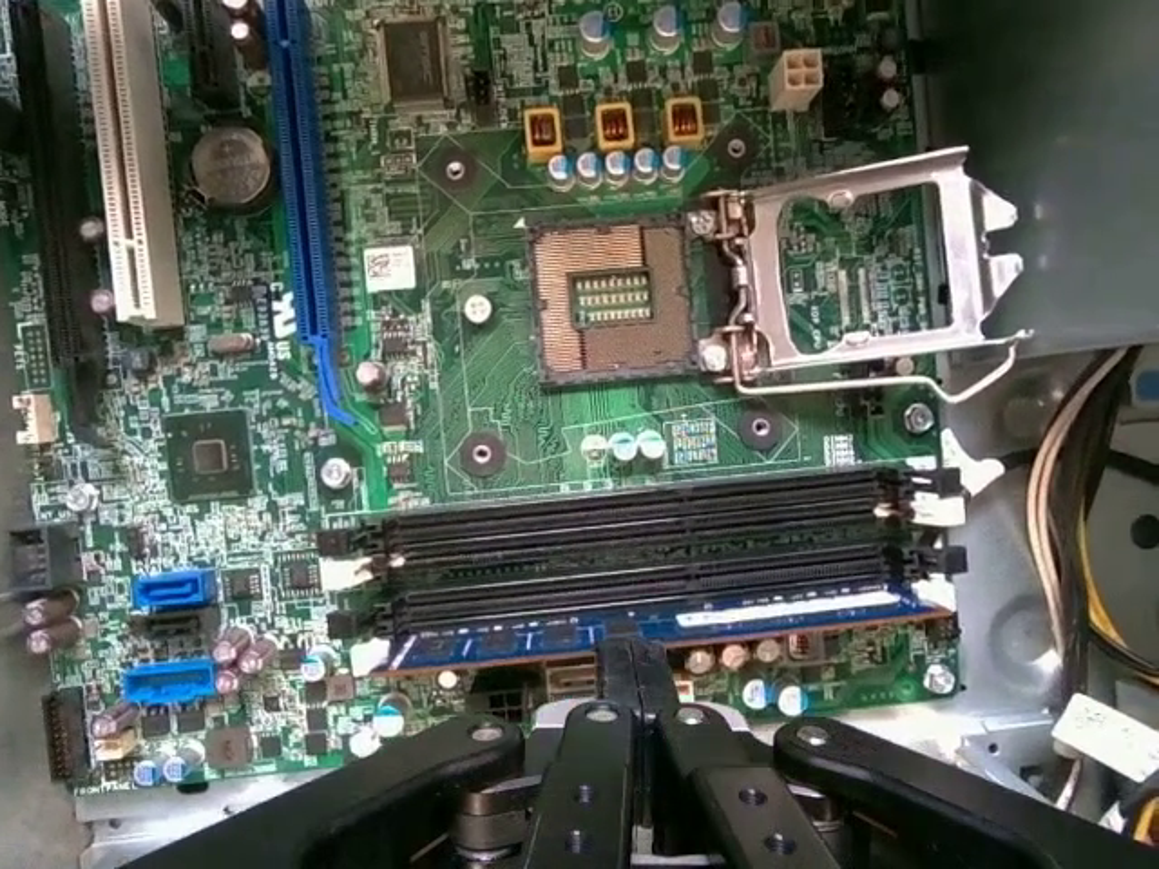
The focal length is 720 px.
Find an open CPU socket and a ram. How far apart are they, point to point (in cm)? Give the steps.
Open CPU socket: pixel (609, 301), depth ≈ 18.9 cm
Ram: pixel (542, 641), depth ≈ 17.2 cm
Gap across the image ≈ 8.7 cm
Depth gap = 18.9 - 17.2 = 1.7 cm
Straight-line distance = sqrt(gap across the image^2 + depth gap^2) = sqrt(8.7^2 + 1.7^2) = 8.9 cm
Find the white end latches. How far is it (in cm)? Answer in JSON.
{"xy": [935, 589], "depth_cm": 17.9}
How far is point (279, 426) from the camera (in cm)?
18.8
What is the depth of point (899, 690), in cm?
19.7
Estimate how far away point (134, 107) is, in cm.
17.2
